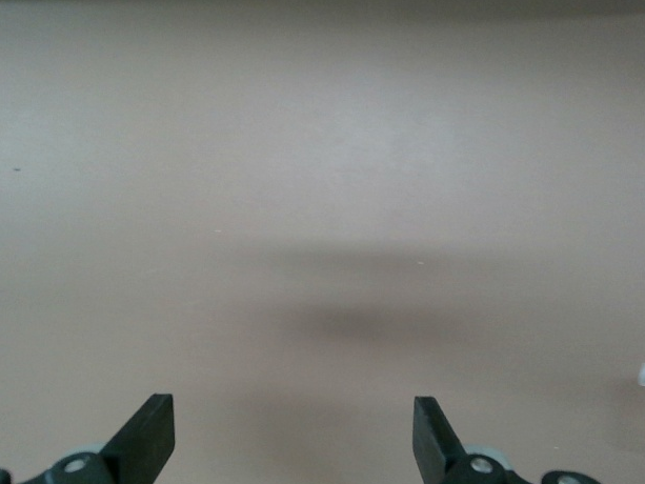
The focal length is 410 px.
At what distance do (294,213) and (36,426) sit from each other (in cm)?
54.3

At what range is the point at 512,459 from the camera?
1.791 ft

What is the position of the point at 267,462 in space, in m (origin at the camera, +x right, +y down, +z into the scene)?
(-0.081, 0.326, 0.593)

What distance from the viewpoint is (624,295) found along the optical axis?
50.4cm

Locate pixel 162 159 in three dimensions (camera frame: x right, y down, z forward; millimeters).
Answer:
(-219, -113, 558)

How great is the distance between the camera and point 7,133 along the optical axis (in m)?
0.583

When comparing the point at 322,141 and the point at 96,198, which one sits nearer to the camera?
the point at 322,141

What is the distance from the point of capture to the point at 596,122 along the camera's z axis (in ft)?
1.592

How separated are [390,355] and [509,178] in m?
0.275

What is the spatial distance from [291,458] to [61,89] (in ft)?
2.024

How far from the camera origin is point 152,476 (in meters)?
0.129

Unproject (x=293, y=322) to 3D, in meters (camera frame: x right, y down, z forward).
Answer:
(-0.041, 0.111, 0.562)

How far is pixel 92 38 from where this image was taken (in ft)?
1.808

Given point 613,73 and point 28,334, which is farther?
point 28,334

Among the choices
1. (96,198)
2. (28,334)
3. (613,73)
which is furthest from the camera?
(28,334)

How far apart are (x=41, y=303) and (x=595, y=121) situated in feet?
2.613

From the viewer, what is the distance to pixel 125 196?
57.2cm

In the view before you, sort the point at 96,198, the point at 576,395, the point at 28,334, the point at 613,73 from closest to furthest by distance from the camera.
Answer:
the point at 613,73, the point at 576,395, the point at 96,198, the point at 28,334

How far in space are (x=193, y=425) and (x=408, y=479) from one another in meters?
0.324

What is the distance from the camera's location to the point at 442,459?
0.113m

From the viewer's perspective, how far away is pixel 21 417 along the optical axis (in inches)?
25.13

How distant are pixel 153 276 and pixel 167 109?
23.1 cm
